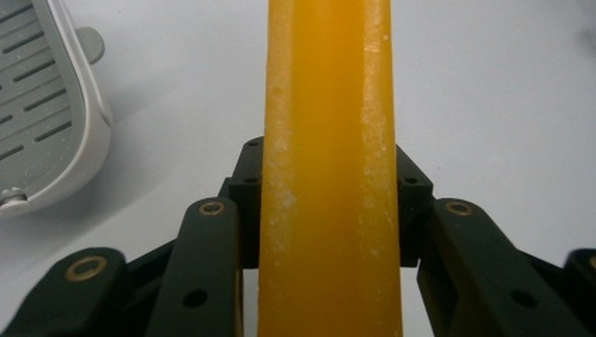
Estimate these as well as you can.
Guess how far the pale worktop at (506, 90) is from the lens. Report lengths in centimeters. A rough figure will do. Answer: 25 cm.
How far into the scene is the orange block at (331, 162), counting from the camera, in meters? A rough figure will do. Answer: Roughly 0.07 m from the viewpoint.
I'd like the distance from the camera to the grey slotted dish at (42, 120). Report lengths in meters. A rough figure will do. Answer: It's 0.14 m away.
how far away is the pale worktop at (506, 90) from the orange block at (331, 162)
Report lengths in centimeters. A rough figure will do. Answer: ~24 cm
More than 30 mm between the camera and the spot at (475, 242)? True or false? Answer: true
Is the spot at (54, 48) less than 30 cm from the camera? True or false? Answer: true
